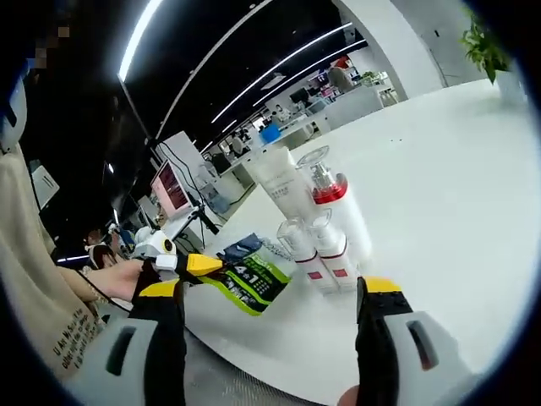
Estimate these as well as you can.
* **depth to pixel [381, 292]:** 71 mm
* **estimated depth of pixel [164, 128]:** 3445 mm
* **depth reading for pixel [186, 212]:** 704 mm
